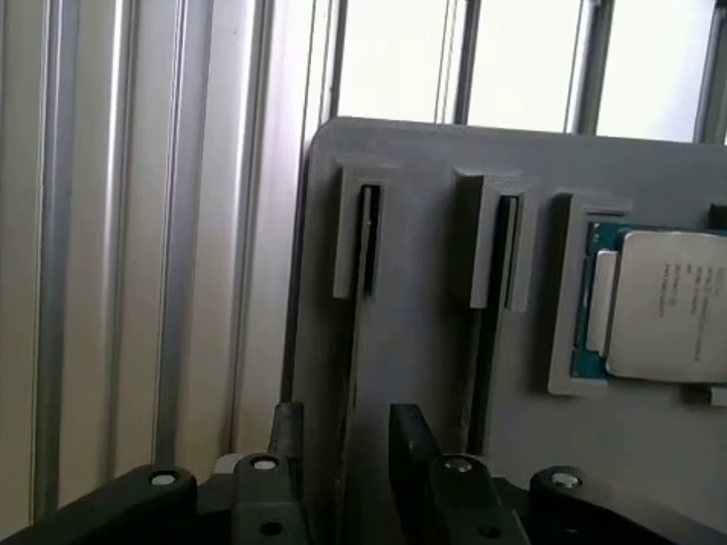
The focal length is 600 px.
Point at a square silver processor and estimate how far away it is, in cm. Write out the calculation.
Pixel: (685, 285)
Edge pixels: (672, 381), (690, 233)
Apparent size = √((690 - 672)² + (381 - 233)²) = 149 px
True size ≈ 4.2 cm
Distance = focal length · true size / apparent size = 600 · 4.2 / 149 = 16.9 cm
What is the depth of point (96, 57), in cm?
18.1
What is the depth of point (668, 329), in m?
0.17
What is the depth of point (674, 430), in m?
0.18
